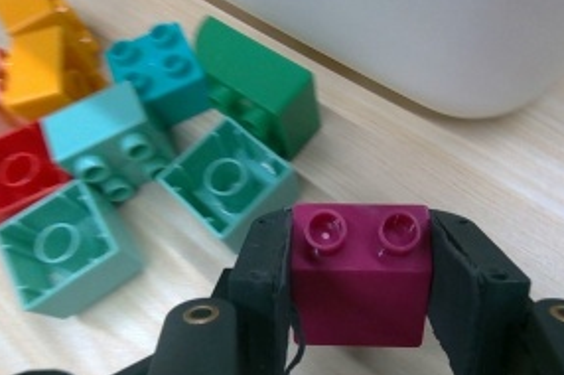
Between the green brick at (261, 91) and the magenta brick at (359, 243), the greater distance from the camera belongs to the green brick.
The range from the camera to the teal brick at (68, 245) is 14 cm.
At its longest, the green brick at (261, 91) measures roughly 5 cm.
